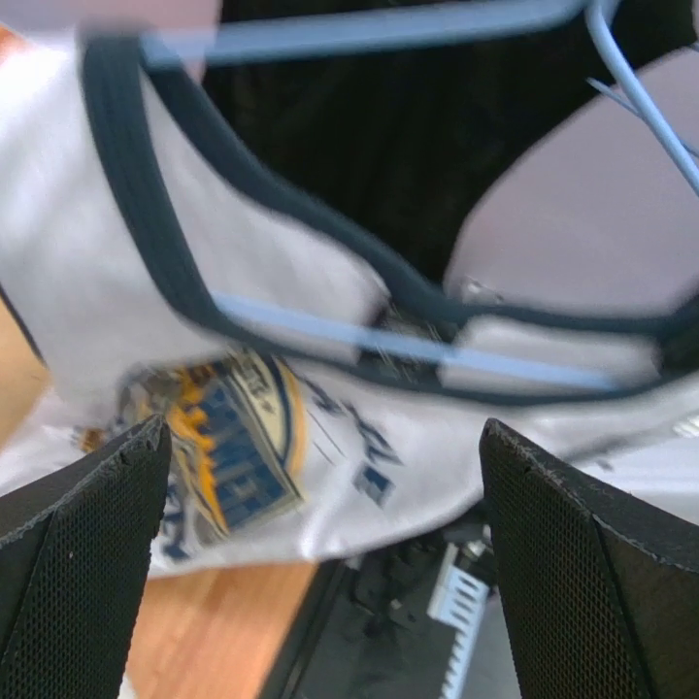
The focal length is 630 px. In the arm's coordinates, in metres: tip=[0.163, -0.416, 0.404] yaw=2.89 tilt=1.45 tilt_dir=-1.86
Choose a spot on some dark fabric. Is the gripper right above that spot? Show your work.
Dark fabric: pixel (393, 129)
Going straight down, the gripper lands at: (158, 654)
Offset right in the image ~ 0.085 m
Offset up in the image ~ 0.296 m
Image right, in the arm's axes = (cos(yaw), sin(yaw)) = (cos(2.89), sin(2.89)) = (-0.969, 0.249)
Image up, in the arm's axes = (-sin(yaw), cos(yaw)) = (-0.249, -0.969)
Move = offset right * image right + offset up * image up = 0.085 * (-0.969, 0.249) + 0.296 * (-0.249, -0.969) = (-0.156, -0.266) m
Target = tip + move = (0.163, -0.416) + (-0.156, -0.266) = (0.007, -0.682) m
Length of the move = sqrt((-0.156)**2 + (-0.266)**2) = 0.308 m
Lined up (within 0.02 m)? 0.308 >= 0.02, so no
